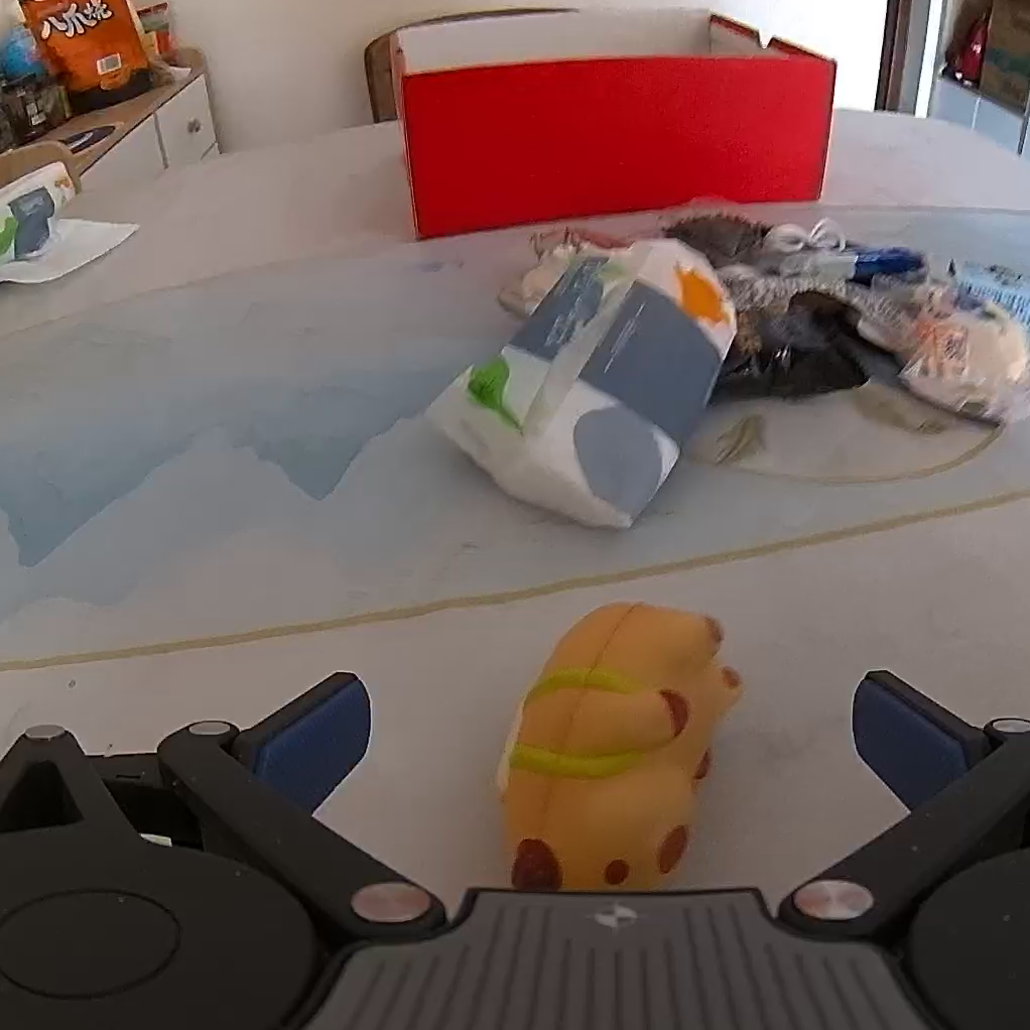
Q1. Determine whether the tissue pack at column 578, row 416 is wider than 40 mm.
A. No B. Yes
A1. B. Yes

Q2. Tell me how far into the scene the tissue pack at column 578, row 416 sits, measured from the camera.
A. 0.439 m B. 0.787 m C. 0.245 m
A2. C. 0.245 m

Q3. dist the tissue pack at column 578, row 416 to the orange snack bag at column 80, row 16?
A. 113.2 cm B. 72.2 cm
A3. A. 113.2 cm

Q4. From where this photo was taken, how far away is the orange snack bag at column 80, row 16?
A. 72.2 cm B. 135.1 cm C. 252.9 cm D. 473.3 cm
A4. A. 72.2 cm

